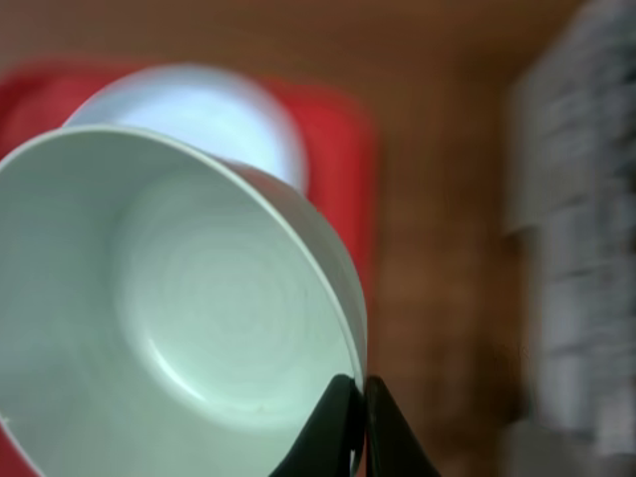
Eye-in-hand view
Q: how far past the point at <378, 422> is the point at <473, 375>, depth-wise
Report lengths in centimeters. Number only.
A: 24.8
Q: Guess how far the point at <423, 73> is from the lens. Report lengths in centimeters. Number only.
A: 38.9
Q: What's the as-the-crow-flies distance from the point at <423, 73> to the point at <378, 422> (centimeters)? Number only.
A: 37.9
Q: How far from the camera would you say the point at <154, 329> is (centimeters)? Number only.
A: 15.3
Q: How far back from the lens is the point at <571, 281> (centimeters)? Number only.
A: 27.8
